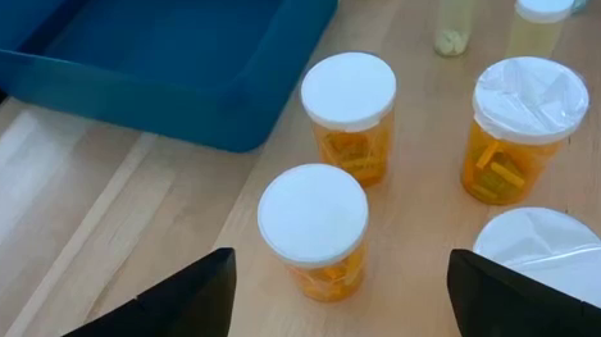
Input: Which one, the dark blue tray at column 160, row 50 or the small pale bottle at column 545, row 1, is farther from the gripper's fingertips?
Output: dark blue tray
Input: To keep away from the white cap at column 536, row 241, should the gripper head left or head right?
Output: left
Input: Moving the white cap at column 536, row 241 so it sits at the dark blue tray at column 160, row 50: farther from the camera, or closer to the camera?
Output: farther
